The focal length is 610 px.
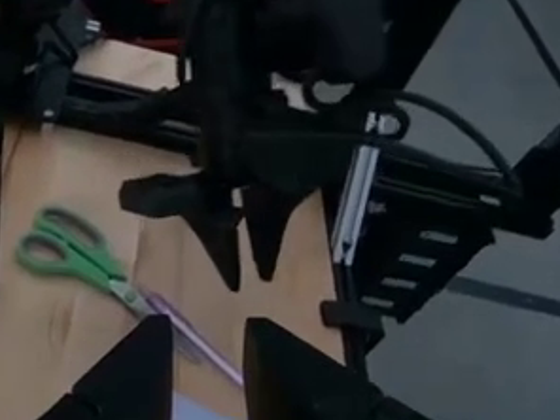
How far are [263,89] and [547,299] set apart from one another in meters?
1.981

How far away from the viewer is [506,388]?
1.813 m

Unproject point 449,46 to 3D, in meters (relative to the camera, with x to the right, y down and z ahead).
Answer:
(0.802, -0.795, 3.255)

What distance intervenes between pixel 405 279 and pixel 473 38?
2.903 m

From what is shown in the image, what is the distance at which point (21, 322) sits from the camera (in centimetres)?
45.6

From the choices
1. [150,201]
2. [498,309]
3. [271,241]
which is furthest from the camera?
[498,309]

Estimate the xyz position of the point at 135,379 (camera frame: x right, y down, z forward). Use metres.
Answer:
(-0.018, 0.022, 0.075)

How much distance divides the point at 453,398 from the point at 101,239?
4.623 ft

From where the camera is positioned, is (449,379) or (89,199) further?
(449,379)

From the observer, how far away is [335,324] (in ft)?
1.892

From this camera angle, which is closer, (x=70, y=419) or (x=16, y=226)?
(x=70, y=419)

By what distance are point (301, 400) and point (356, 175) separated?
58.2 centimetres

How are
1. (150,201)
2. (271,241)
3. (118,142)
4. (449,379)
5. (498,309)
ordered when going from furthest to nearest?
(498,309) > (449,379) > (118,142) > (271,241) > (150,201)

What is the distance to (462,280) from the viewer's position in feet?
6.783

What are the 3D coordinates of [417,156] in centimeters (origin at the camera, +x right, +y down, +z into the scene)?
(15.6, -6.2, 76.9)

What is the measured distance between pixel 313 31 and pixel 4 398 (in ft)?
1.063

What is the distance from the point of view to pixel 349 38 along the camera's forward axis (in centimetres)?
37.2

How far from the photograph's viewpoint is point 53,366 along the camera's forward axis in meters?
0.442

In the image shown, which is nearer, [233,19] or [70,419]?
[70,419]

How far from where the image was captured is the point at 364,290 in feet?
2.651

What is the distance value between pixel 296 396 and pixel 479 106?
3.002 metres

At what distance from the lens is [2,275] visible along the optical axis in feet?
1.570

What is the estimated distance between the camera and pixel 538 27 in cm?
381.4
